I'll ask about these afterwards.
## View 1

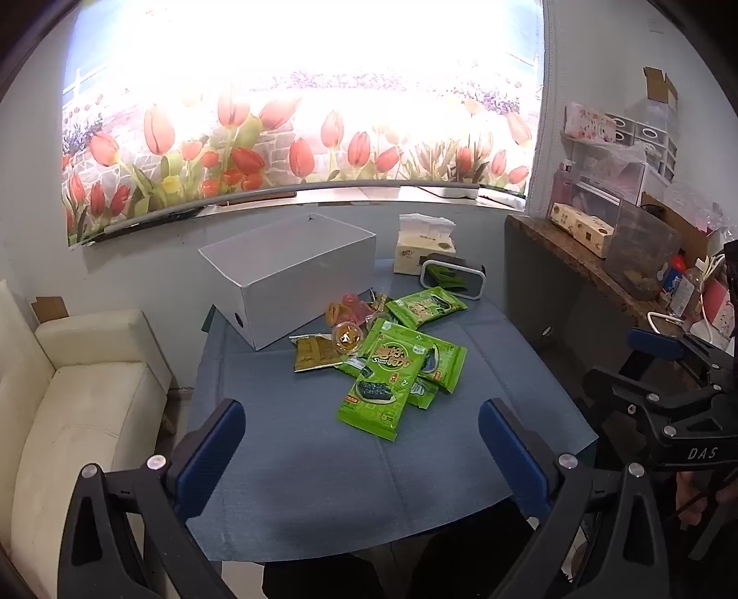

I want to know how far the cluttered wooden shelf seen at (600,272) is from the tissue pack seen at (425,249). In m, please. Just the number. 0.459
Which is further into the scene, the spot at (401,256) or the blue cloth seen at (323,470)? spot at (401,256)
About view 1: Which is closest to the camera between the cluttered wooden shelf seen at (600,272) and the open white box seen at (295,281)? open white box
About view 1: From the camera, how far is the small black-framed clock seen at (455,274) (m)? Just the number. 0.562
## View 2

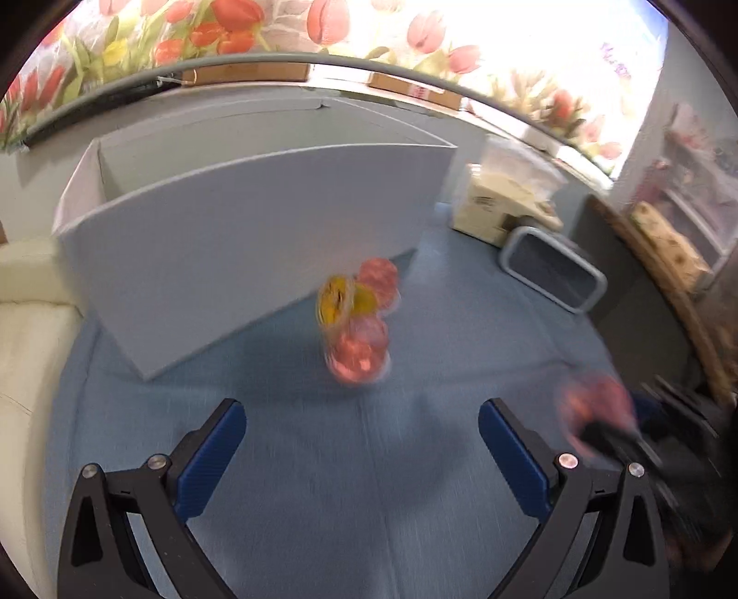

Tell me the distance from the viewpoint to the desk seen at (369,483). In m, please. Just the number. 0.141
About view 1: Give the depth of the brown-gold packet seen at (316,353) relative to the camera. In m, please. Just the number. 0.412
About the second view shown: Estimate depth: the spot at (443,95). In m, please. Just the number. 0.471
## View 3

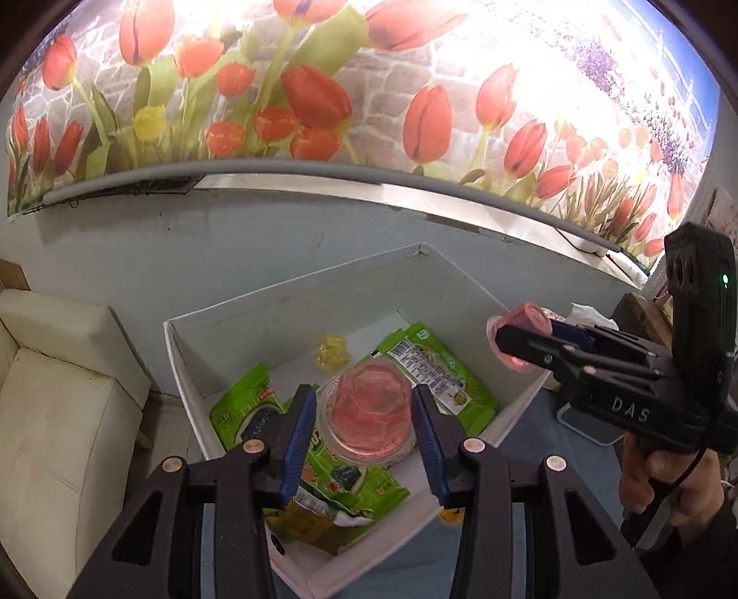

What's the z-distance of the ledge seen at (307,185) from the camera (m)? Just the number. 0.356
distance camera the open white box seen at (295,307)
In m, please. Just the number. 0.254
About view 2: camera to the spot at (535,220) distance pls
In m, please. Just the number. 0.285
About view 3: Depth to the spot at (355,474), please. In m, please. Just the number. 0.214
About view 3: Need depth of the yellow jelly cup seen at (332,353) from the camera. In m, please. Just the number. 0.311
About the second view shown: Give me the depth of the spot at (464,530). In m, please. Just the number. 0.128
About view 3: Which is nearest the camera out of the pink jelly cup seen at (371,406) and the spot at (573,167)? pink jelly cup seen at (371,406)
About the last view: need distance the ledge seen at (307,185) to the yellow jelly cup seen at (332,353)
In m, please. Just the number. 0.230
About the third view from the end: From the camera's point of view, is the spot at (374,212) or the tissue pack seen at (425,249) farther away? spot at (374,212)
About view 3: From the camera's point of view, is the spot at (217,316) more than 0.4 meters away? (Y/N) N.
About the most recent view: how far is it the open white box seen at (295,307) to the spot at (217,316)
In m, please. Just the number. 0.076
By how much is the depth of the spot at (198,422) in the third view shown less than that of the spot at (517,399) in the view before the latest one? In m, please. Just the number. 0.053
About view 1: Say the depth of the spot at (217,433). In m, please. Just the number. 0.083
